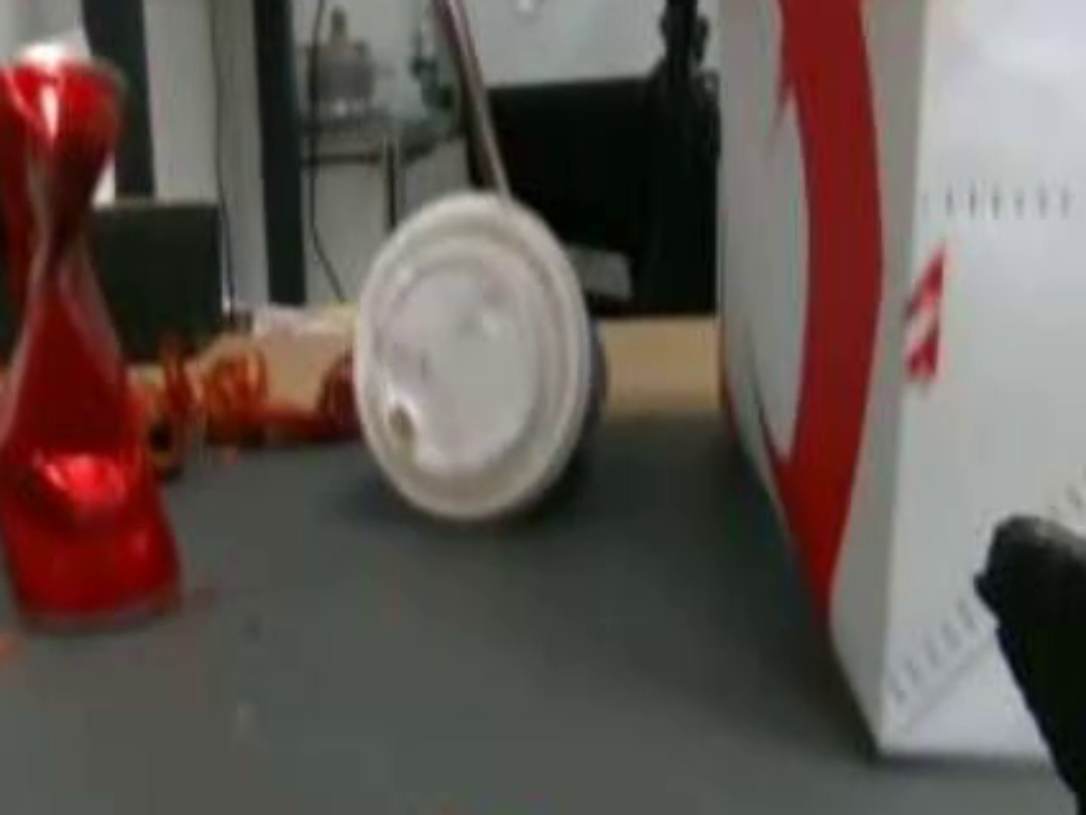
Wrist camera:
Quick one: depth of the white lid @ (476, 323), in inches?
Close to 17.6 inches.
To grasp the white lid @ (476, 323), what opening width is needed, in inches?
Close to 3.4 inches.
